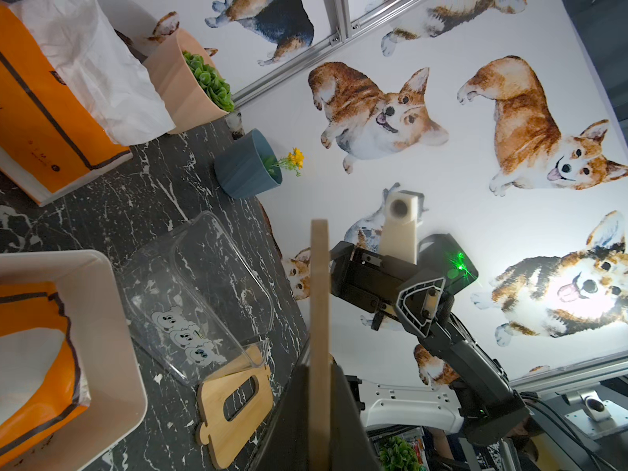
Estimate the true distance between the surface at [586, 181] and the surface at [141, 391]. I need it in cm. In the real scene, the surface at [586, 181] and the surface at [141, 391] are separated by 92.7 centimetres, point to point.
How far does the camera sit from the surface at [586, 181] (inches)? The surface at [586, 181] lies at roughly 24.4 inches from the camera.
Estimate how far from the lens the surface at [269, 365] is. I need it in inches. The camera is separated from the surface at [269, 365] by 21.7 inches.
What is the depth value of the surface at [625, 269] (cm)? The distance from the camera to the surface at [625, 269] is 61.7 centimetres.
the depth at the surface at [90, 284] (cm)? The z-distance from the camera to the surface at [90, 284] is 22.0 centimetres.
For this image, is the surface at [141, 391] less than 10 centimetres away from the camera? No.
